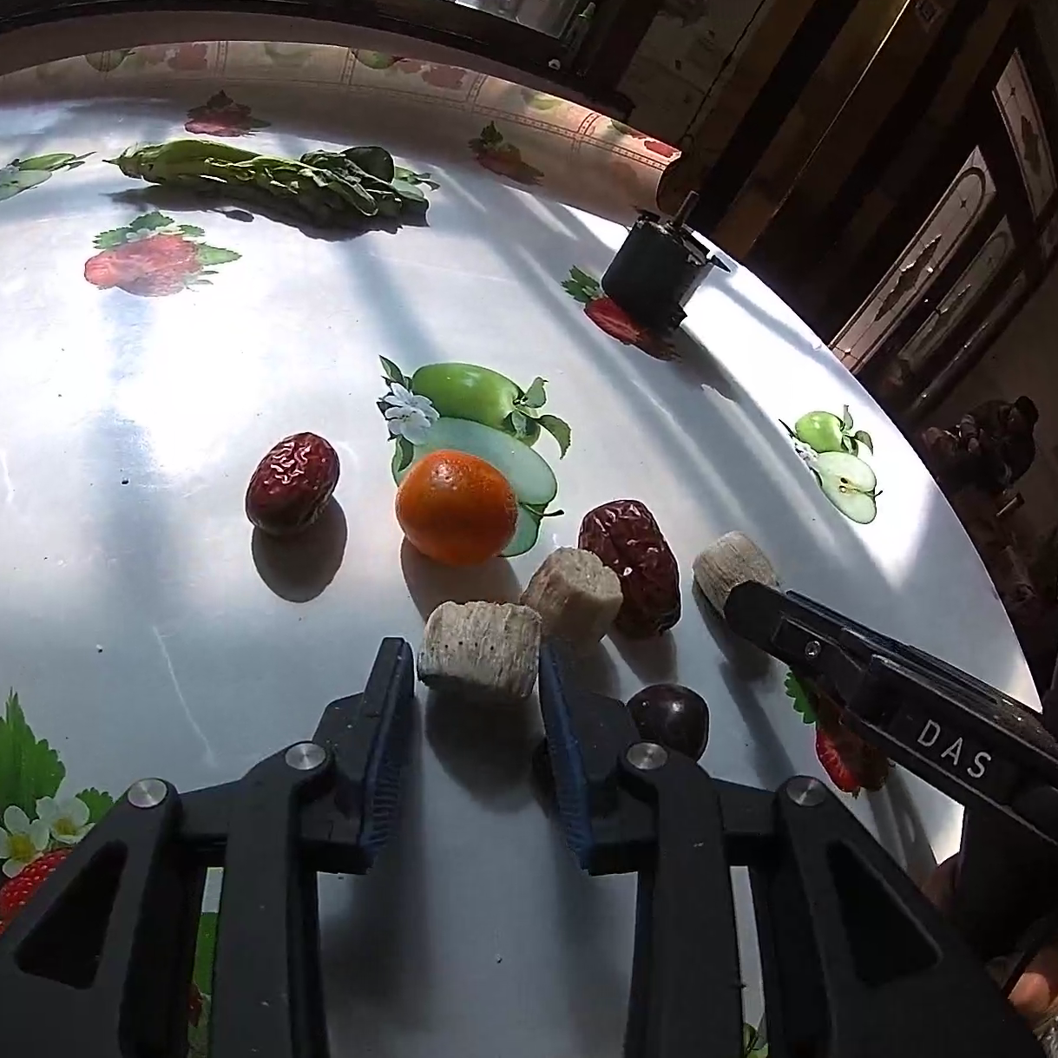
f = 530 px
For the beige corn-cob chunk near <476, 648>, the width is 1.0in.
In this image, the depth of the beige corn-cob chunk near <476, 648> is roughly 4.3in.
